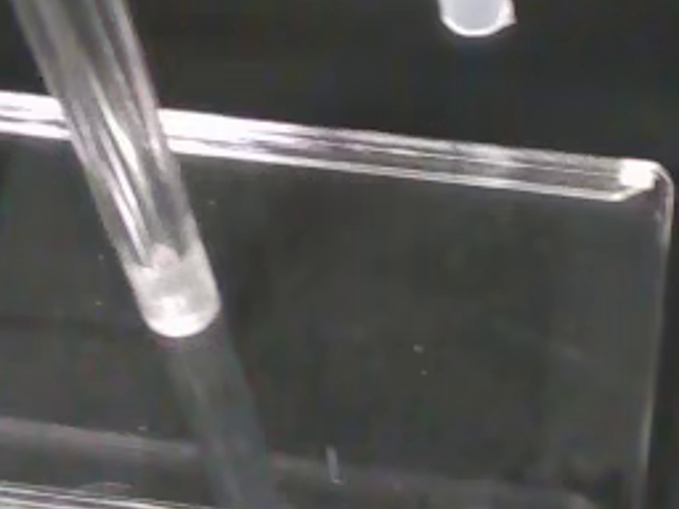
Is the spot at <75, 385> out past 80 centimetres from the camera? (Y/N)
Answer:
N
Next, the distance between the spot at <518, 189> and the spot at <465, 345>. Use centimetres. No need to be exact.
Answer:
4
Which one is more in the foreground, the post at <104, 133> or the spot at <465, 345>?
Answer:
post
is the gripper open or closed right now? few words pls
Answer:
Can't tell from this view
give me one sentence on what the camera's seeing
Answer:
A clear rod with a frosted, rounded tip angles in over a transparent rectangular piece with a rounded corner, against a dark background, with a small whitish rounded tip at the top edge.
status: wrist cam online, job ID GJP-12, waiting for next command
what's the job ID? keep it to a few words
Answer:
GJP-12
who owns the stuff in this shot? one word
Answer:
Unknown
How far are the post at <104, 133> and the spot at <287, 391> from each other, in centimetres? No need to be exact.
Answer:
8
